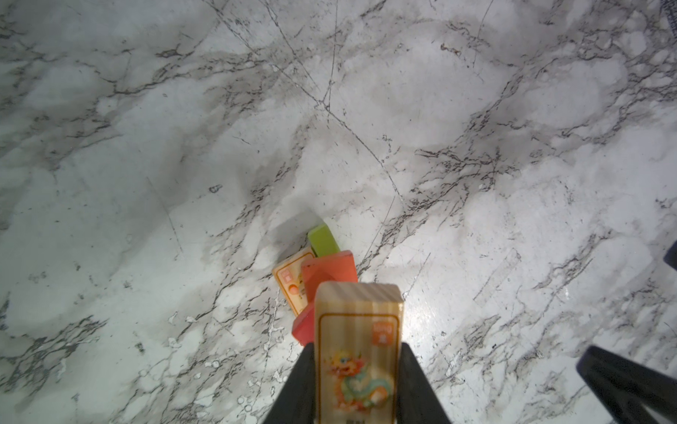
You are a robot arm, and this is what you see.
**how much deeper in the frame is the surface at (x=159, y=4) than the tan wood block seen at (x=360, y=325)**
10.1cm

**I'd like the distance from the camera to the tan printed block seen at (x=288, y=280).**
16.3cm

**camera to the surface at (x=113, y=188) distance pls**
18.0cm

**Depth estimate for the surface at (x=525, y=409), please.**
21.5cm

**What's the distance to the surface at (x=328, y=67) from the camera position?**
19.3cm

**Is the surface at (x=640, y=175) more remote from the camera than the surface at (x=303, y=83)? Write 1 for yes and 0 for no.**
1

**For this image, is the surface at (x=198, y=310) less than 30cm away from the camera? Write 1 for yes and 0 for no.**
1

